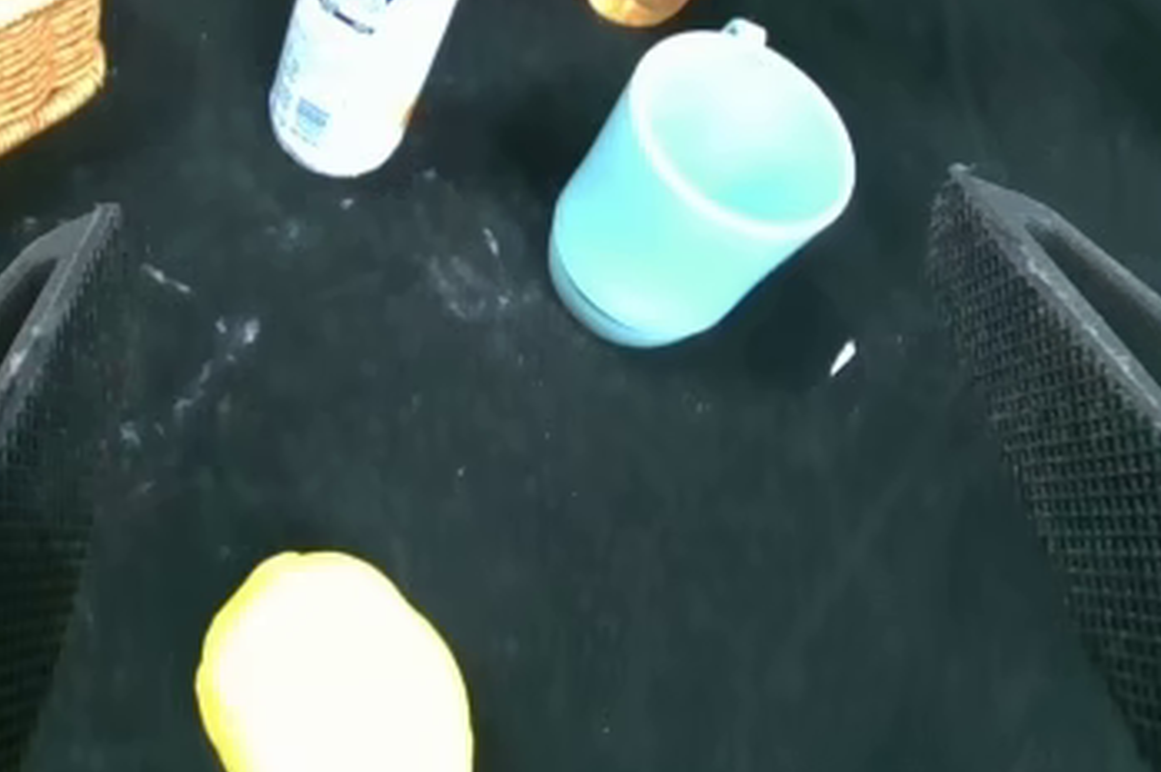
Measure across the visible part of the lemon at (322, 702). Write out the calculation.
True size ≈ 6.6 cm
Endpoints: (197, 702), (467, 702)
Apparent size = 467 - 197 = 270 px
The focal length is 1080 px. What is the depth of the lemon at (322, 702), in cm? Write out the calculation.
Depth = focal length * true size / apparent size = 1080 * 6.6 / 270 = 26.4 cm
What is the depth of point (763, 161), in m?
0.369
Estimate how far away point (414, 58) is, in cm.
34.9
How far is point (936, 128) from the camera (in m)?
0.520
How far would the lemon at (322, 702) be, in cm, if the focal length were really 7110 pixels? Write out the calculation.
Depth = focal length * true size / apparent size = 7110 * 6.6 / 270 = 173.8 cm
